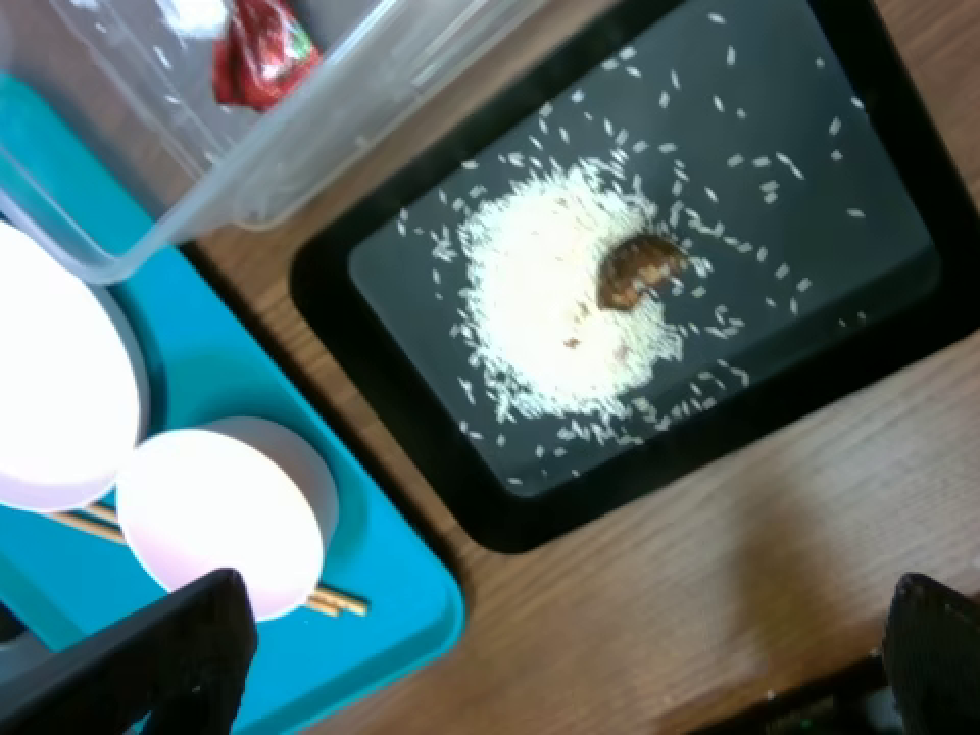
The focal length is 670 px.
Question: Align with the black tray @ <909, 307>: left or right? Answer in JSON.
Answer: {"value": "right"}

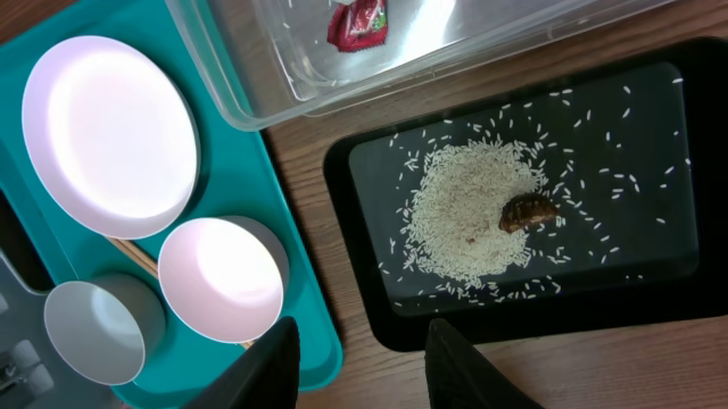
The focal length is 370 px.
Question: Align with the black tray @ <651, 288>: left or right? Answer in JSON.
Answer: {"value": "right"}

